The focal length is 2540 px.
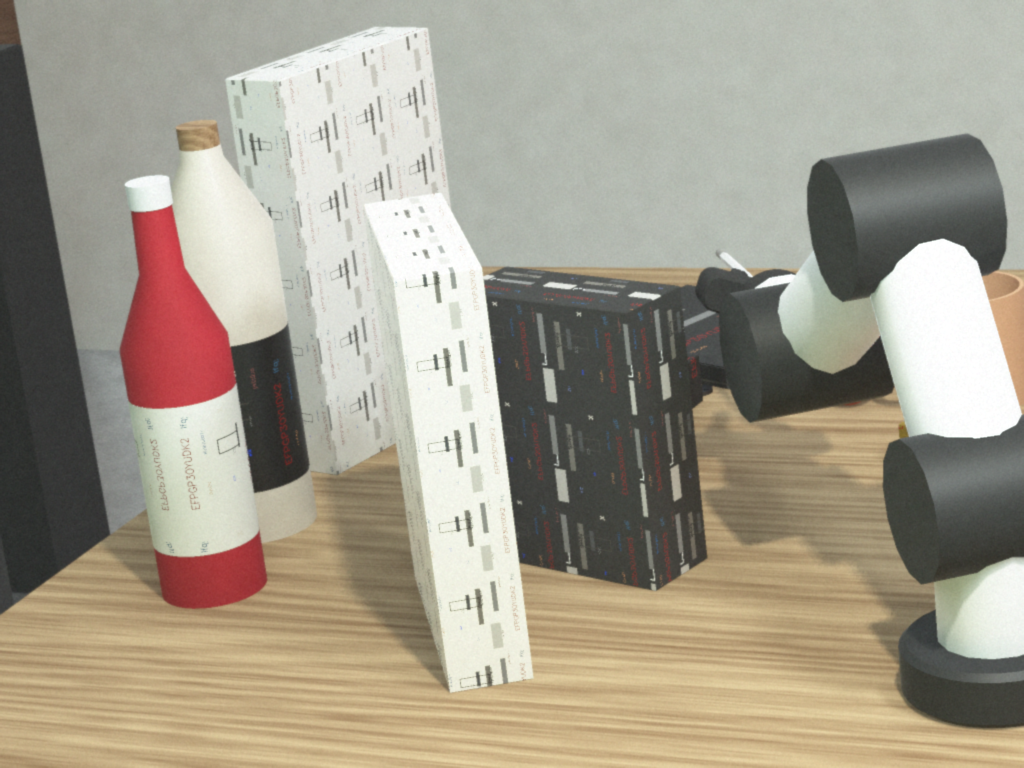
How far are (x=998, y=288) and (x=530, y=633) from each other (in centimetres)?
55.4

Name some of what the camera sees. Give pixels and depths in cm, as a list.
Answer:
- box (314, 193): 195.8 cm

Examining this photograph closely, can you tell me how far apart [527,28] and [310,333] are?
2720 mm

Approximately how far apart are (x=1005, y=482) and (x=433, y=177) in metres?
0.751

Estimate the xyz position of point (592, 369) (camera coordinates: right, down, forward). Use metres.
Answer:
(0.054, -0.010, 1.695)

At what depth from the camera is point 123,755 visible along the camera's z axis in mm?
1579

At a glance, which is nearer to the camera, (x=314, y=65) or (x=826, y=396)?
(x=826, y=396)

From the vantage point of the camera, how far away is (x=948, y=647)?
150.1 centimetres

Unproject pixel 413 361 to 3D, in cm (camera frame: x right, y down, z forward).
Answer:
(-6.0, -1.4, 153.9)

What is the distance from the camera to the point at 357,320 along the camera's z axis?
201.5 centimetres

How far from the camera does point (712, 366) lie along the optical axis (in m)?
2.105

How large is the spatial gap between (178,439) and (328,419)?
26.5 centimetres

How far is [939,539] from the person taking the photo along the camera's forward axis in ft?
4.721

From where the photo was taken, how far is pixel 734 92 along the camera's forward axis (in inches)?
176.79

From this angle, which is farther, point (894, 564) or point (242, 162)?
point (242, 162)

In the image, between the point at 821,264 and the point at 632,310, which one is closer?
the point at 821,264

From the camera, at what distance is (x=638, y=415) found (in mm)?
1684

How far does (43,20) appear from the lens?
5.085 m
